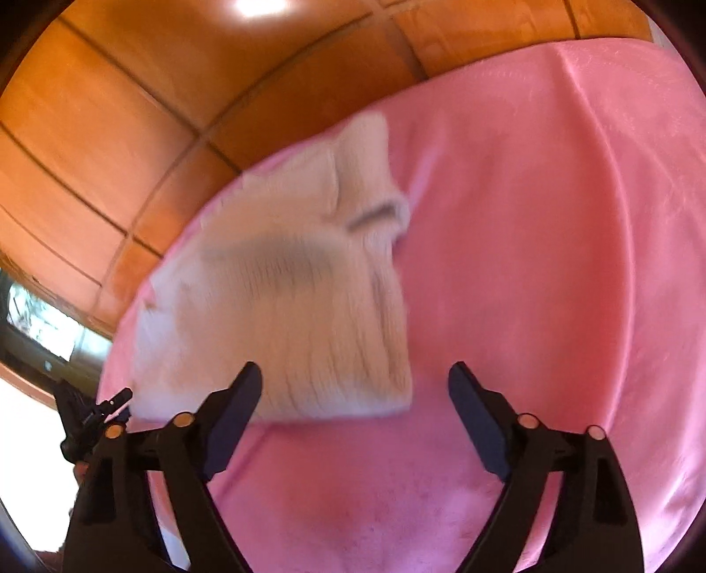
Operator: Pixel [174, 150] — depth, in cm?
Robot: Looks like 36.4 centimetres.
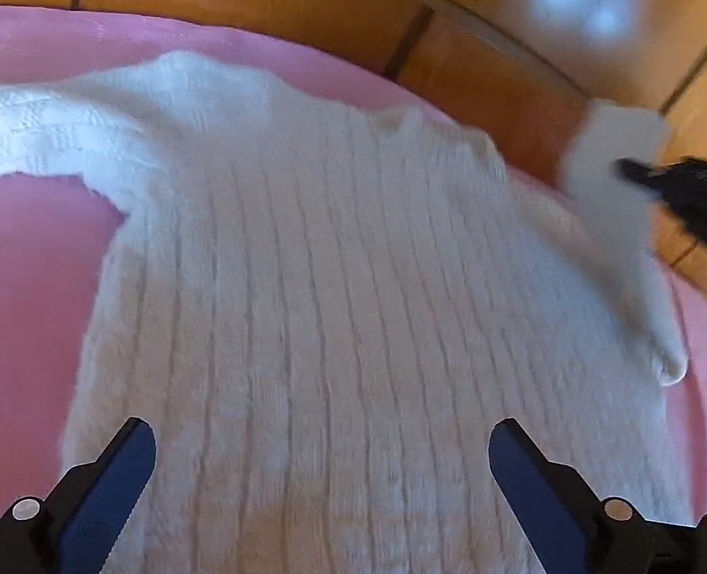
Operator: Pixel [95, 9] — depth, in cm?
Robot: Looks like 30.5 centimetres.
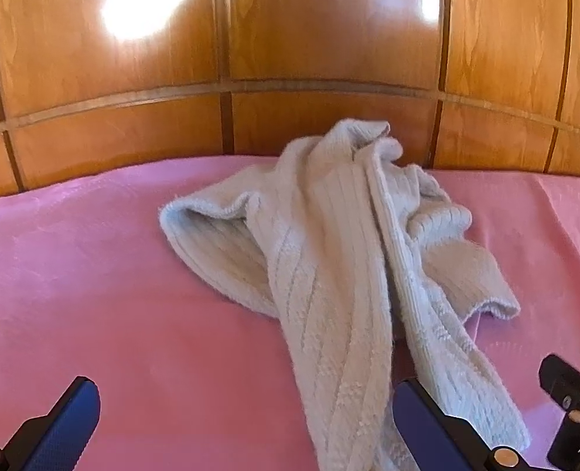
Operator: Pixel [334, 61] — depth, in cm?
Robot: Looks like 49.6 centimetres.
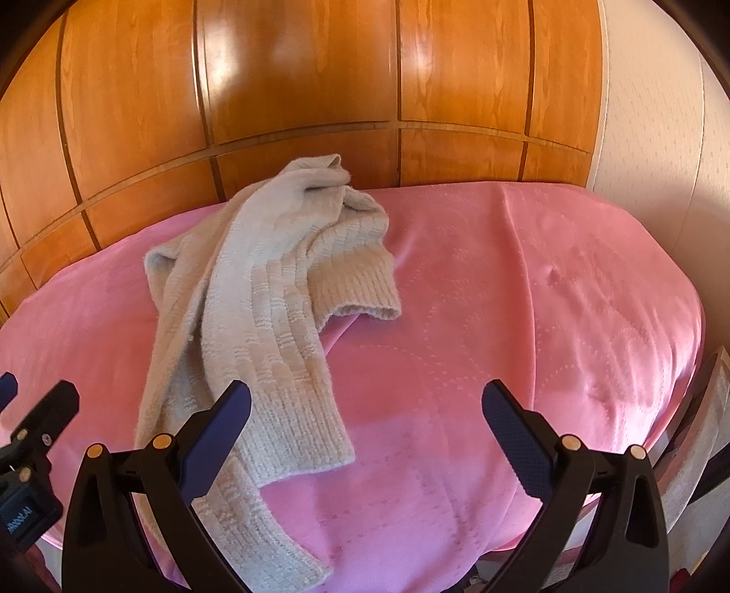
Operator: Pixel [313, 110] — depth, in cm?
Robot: Looks like 43.2 centimetres.
